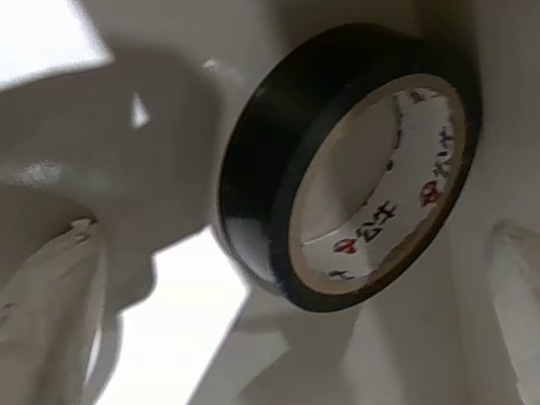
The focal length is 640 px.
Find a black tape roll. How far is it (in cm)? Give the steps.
Location: (361, 64)
Edges: (279, 292), (410, 37)
Size in pixels = √((410 − 279)² + (292 − 37)²) = 287 px
True size ≈ 6.0 cm
Depth = focal length × true size ÷ size in pixels = 640 × 6.0 ÷ 287 = 13.4 cm
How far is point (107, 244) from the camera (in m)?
0.132
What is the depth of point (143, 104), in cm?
12.2
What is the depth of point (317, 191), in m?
0.157
